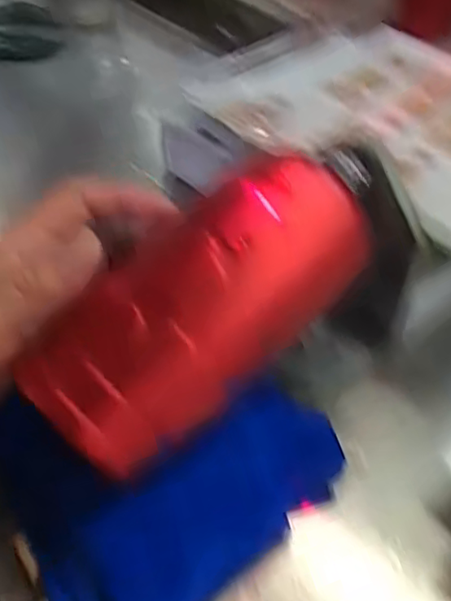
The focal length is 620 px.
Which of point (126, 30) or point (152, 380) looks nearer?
point (152, 380)

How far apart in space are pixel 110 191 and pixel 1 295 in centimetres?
7.3

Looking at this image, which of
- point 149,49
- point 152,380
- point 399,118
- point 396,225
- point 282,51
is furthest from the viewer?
point 149,49

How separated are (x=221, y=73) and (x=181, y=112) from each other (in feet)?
0.20

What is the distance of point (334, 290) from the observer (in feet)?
0.95

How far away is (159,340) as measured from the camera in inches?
10.07

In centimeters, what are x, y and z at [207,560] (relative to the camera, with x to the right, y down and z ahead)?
(-0.7, 11.9, 28.6)

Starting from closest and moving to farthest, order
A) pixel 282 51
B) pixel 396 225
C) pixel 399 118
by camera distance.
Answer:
pixel 396 225 → pixel 399 118 → pixel 282 51

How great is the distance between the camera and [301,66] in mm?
538

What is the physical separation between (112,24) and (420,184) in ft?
1.36

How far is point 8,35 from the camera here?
671mm

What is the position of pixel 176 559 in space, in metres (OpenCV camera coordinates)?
(-0.021, 0.115, 0.279)

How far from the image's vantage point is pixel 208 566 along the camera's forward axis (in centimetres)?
28.6

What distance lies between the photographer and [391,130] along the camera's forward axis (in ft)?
1.52

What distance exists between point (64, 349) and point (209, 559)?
118 millimetres

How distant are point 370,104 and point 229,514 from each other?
332 mm

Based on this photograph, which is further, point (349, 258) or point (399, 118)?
point (399, 118)

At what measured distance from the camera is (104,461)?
258 millimetres

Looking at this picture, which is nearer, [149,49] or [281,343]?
[281,343]

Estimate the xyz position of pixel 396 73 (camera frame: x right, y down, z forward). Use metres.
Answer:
(0.141, -0.187, 0.498)

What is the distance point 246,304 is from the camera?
0.27 metres

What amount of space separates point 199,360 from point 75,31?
541 millimetres

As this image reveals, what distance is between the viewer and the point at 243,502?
0.30 metres
